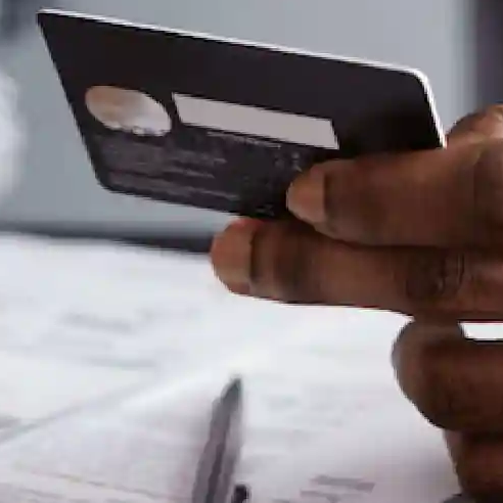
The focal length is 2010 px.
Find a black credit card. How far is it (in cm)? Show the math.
Location: (225, 112)
Opposite edges: (65, 93), (442, 133)
Apparent span = √((442 - 65)² + (133 - 93)²) = 379 px
True span ≈ 8.2 cm
Distance from the camera = focal length × true span / apparent span = 2010 × 8.2 / 379 = 43.5 cm
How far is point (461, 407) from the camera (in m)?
0.448
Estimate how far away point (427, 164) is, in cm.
41.4
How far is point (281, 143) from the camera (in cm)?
43.3
